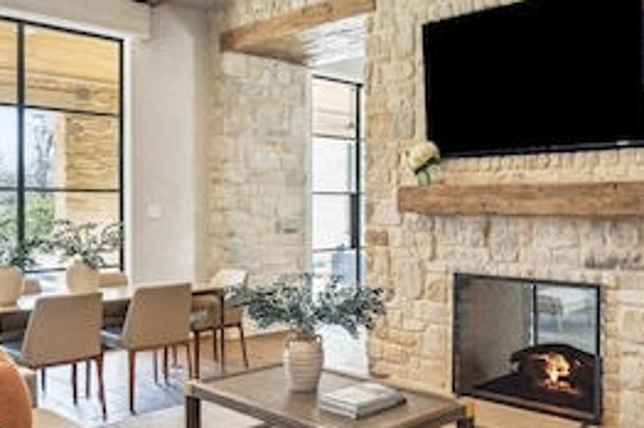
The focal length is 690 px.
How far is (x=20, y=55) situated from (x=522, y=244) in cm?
436

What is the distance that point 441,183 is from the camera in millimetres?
4672

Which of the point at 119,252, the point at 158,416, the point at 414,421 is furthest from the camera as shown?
the point at 119,252

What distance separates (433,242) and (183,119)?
310 centimetres

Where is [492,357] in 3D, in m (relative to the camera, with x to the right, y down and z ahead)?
(1.15, 0.96, 4.49)

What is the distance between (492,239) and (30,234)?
12.7 ft

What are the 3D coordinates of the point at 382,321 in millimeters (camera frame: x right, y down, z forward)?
(465, 787, 5053)

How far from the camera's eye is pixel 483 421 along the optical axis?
4.01 m

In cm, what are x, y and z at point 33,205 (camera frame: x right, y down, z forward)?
(-232, -6, 613)

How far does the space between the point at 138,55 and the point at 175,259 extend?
6.16 feet

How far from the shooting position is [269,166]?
7103 mm

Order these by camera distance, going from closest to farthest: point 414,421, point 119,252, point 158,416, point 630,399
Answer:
point 414,421 → point 630,399 → point 158,416 → point 119,252

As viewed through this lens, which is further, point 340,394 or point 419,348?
point 419,348

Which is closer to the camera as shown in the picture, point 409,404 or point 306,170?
point 409,404

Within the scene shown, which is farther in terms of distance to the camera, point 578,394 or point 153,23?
point 153,23

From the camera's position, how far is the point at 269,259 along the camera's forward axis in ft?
23.4

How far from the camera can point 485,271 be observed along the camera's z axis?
439 cm

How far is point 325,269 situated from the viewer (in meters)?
8.42

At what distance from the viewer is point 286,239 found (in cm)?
729

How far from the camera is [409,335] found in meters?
4.84

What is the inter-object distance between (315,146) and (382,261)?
345 centimetres

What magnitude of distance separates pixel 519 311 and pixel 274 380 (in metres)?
1.77

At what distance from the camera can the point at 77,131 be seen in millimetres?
6401
